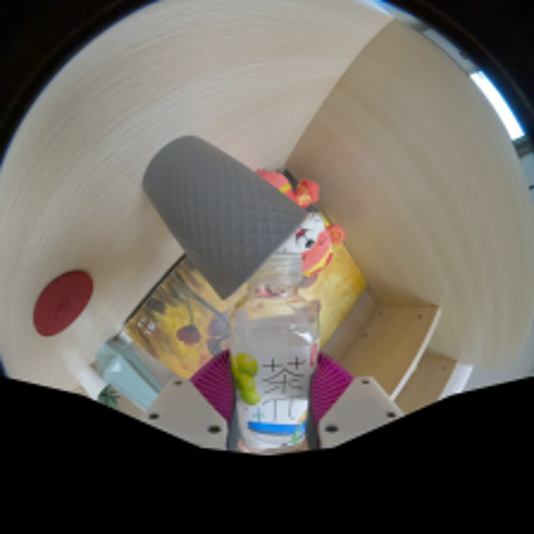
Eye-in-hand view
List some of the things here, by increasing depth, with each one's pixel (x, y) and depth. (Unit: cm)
gray textured cup: [227, 220]; 10.8 cm
red plush toy: [315, 239]; 35.5 cm
yellow floral painting: [182, 323]; 37.2 cm
wooden shelf: [389, 346]; 43.6 cm

